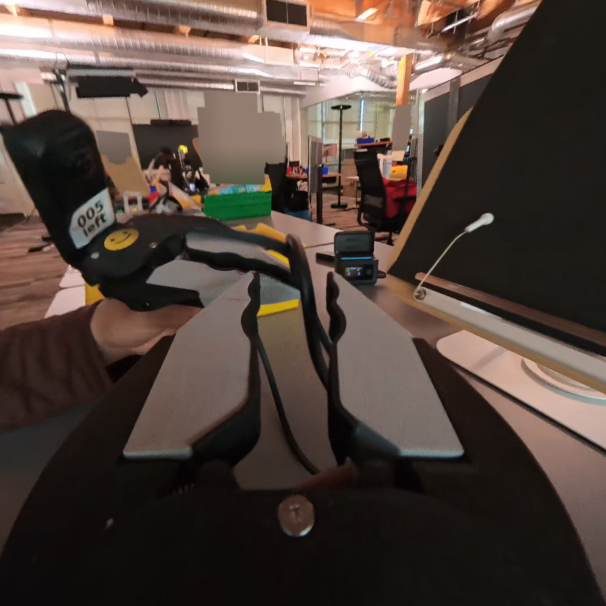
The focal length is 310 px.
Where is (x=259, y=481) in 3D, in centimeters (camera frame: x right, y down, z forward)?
(-3.2, 13.3, 22.8)

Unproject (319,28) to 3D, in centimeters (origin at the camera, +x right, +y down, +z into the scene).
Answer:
(22.9, -392.8, 444.7)

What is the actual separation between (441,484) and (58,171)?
230 mm

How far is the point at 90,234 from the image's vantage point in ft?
0.716

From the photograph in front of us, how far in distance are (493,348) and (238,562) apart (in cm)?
40.4

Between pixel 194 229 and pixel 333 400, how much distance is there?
0.659 feet

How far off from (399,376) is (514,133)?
328 mm

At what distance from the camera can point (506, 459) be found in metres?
0.063

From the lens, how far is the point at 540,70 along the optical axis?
11.78 inches

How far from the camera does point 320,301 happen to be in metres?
0.517

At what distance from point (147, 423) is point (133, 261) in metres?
0.174

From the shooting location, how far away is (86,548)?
1.87 inches

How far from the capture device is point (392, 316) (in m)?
0.463

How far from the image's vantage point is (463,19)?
16.670 ft

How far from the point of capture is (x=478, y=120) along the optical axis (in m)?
0.328

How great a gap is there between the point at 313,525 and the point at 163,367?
0.054 metres

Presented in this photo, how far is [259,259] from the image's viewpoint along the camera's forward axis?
20.6 cm

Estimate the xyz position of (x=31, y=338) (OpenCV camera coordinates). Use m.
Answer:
(-0.247, 0.033, 0.273)
